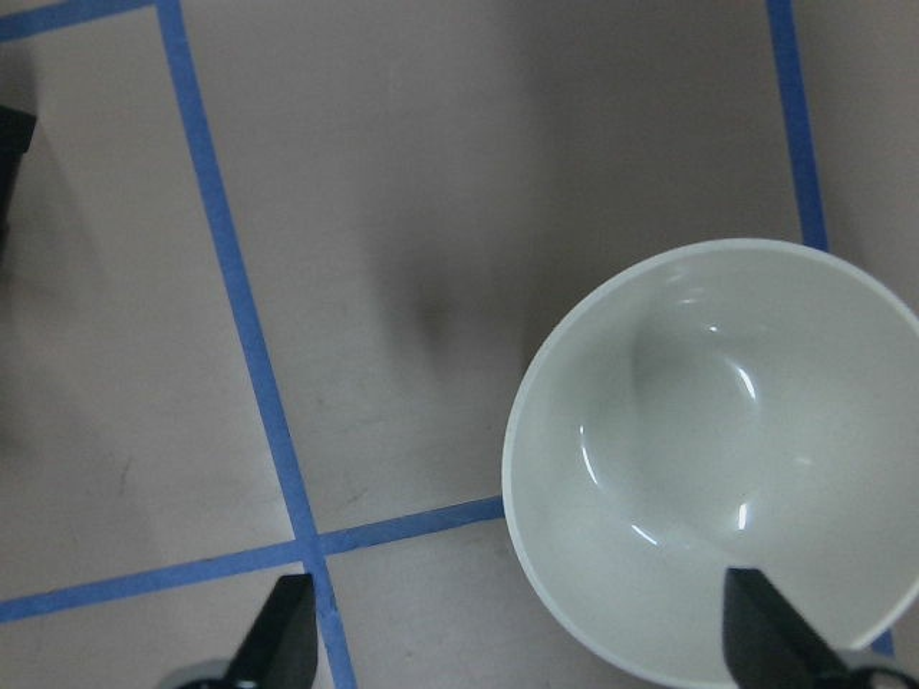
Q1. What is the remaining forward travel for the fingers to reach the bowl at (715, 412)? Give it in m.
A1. 0.093m

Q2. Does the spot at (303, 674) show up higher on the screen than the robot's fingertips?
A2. no

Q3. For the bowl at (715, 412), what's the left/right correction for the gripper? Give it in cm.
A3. 8.1cm to the right

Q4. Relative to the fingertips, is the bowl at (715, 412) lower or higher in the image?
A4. higher

